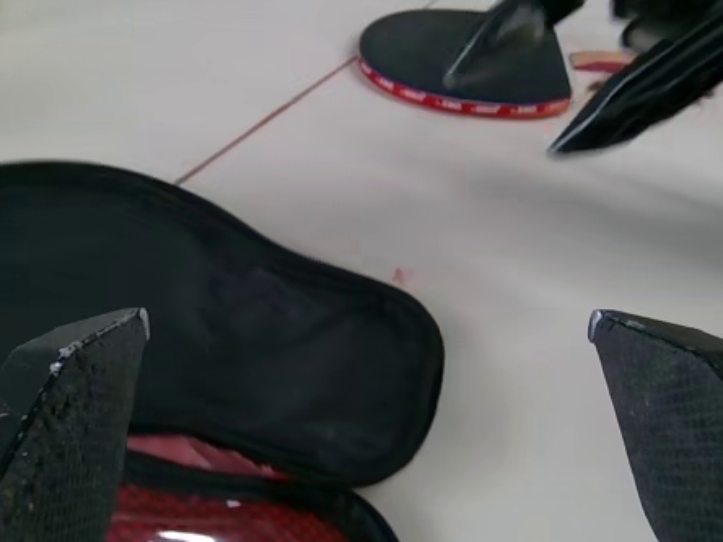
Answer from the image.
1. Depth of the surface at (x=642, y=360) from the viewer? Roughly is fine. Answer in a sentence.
The depth is 9 cm.
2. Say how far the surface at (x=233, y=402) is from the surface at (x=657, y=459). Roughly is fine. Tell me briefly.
Straight line: 18 cm.
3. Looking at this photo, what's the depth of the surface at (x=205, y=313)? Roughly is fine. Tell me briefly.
28 cm.
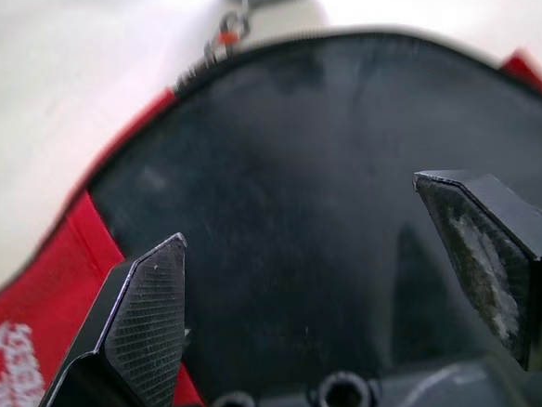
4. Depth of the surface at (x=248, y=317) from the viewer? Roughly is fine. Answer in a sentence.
The depth is 10 cm.
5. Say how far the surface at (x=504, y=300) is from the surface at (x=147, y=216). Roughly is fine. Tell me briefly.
Straight line: 9 cm.
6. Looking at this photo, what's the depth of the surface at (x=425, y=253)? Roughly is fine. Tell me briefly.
10 cm.
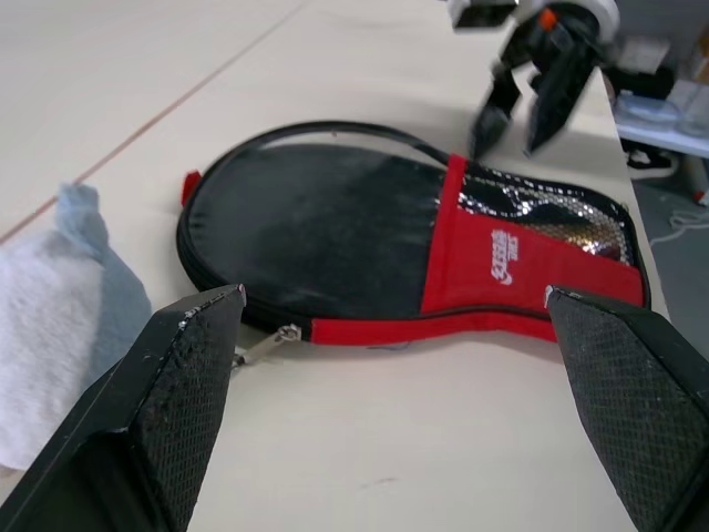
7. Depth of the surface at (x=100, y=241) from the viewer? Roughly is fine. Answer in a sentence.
The depth is 15 cm.
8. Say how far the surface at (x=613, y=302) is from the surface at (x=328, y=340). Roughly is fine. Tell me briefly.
Straight line: 15 cm.
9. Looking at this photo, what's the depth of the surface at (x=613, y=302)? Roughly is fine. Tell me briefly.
8 cm.
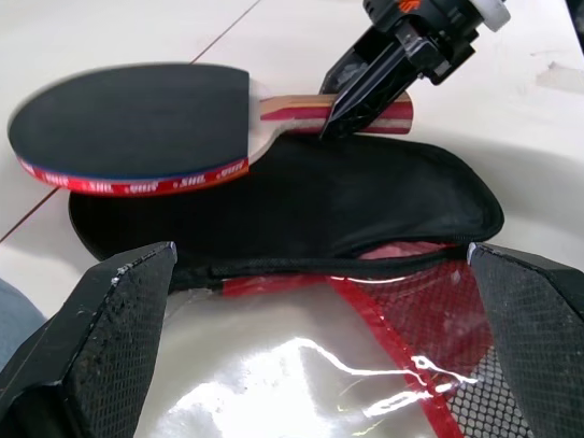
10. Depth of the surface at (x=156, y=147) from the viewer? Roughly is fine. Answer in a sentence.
The depth is 22 cm.
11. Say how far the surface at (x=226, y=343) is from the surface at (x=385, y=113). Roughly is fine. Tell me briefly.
Straight line: 17 cm.
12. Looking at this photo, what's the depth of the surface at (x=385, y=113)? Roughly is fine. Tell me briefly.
27 cm.
